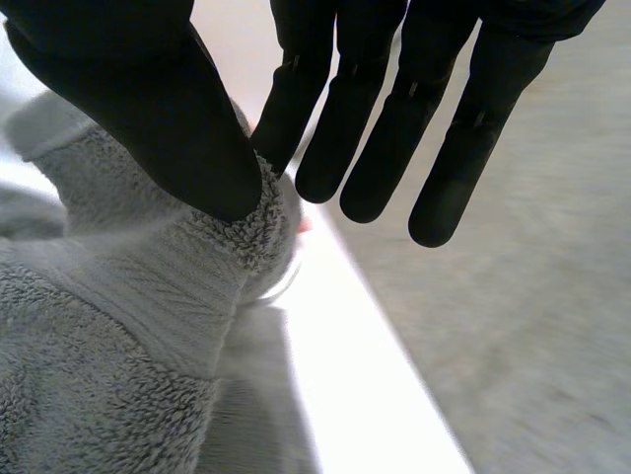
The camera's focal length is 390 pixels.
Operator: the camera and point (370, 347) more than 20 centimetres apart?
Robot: Yes
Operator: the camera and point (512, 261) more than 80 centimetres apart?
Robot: No
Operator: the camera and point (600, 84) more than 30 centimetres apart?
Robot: Yes
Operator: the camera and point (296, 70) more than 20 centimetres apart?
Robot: No
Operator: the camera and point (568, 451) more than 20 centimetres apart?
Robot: Yes
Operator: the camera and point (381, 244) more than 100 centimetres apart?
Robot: No
